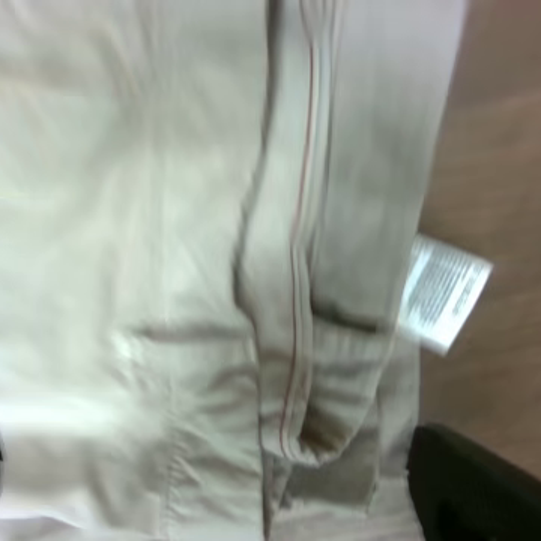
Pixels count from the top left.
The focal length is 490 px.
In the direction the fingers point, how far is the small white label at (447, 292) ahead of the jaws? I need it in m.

0.109

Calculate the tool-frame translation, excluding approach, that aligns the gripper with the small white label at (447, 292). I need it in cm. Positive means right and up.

10.1, -2.2

